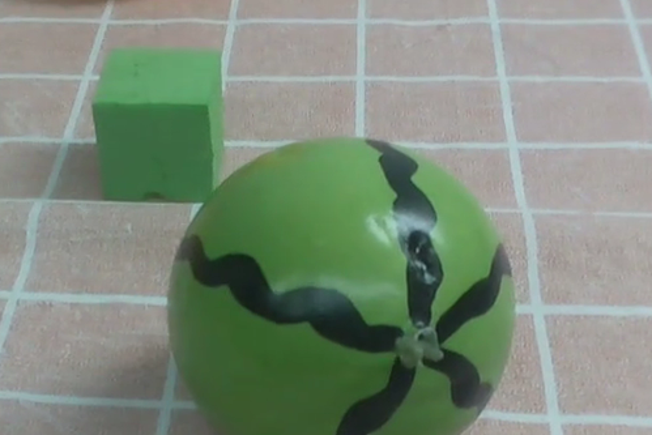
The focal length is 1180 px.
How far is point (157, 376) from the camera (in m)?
0.31
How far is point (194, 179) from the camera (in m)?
0.35
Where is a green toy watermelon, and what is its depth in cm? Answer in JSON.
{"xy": [341, 274], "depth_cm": 22.8}
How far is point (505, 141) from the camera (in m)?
0.37
